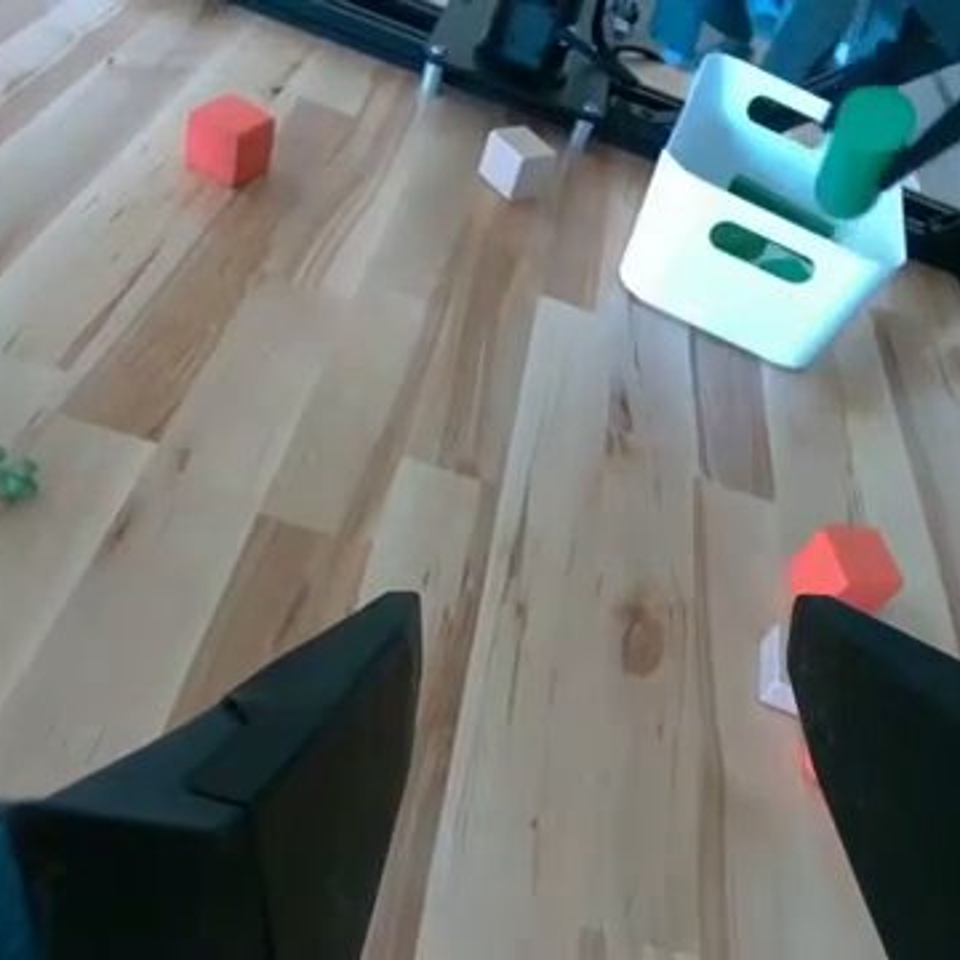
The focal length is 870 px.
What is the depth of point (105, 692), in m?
0.261
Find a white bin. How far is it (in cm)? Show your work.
Pixel: (777, 316)
Edges: (657, 165), (892, 274)
Size in pixels = sqrt((892 - 657)^2 + (274 - 165)^2) = 259 px
Actual size ≈ 13.1 cm
Distance = focal length * actual size / size in pixels = 870 * 13.1 / 259 = 44.0 cm
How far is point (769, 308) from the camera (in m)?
0.468
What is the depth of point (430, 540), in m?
0.338
